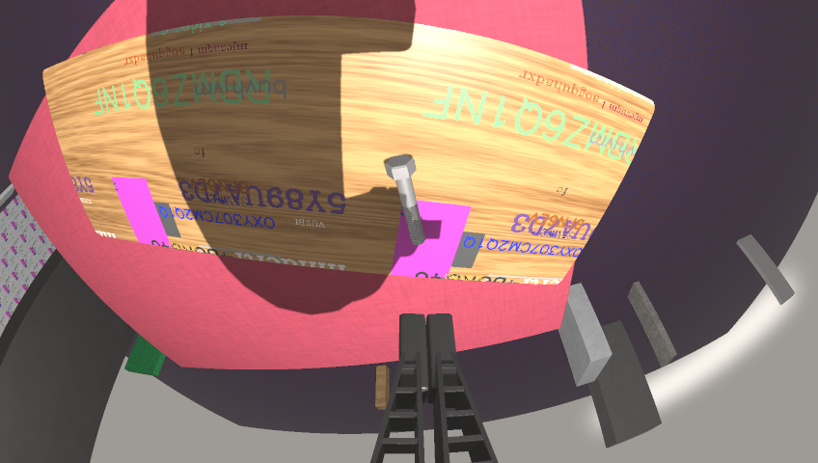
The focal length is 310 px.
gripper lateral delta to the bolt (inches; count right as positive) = -0.4
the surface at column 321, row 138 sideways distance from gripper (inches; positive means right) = -2.7
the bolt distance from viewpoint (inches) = 8.3
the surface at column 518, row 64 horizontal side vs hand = right
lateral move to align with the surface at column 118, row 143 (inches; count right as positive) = -10.9
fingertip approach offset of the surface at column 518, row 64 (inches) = 5.4
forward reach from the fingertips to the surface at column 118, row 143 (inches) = 5.2
